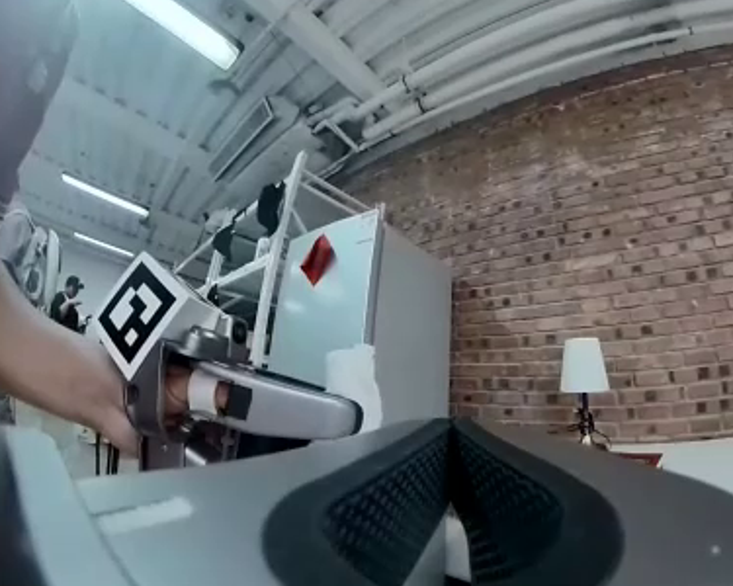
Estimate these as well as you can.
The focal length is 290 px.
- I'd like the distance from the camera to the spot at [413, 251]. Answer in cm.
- 112.9 cm
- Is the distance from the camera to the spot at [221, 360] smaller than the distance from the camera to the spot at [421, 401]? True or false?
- True
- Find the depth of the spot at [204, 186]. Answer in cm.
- 354.1 cm
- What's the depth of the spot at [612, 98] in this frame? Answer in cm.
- 94.8 cm
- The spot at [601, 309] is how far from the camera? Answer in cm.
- 87.6 cm
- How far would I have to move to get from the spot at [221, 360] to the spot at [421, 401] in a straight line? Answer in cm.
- 97.5 cm
